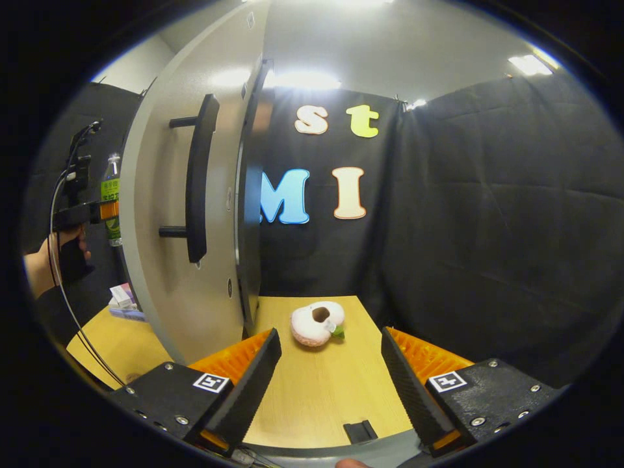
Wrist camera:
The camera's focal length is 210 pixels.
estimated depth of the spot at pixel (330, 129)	93 cm.
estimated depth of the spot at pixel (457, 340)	51 cm.
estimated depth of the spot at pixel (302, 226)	88 cm.
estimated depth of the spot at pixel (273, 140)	89 cm.
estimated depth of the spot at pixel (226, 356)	10 cm.
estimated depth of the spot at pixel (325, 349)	50 cm.
